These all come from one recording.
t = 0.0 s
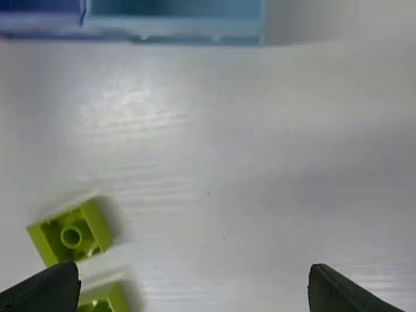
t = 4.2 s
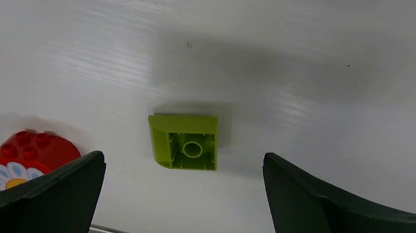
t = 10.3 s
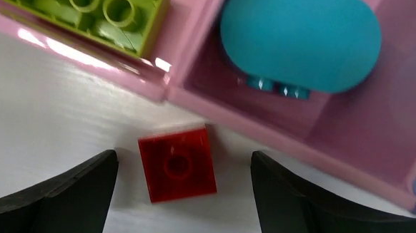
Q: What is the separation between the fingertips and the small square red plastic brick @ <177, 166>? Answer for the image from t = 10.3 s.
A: 18 mm.
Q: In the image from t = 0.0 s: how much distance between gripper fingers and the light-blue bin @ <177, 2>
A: 163 mm.
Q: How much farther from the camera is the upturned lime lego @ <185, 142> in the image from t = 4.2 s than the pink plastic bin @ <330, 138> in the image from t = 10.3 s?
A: 56 mm.
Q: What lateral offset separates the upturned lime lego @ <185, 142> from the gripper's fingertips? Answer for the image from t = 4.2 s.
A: 1 mm right.
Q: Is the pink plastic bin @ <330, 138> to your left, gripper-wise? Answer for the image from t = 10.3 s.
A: No.
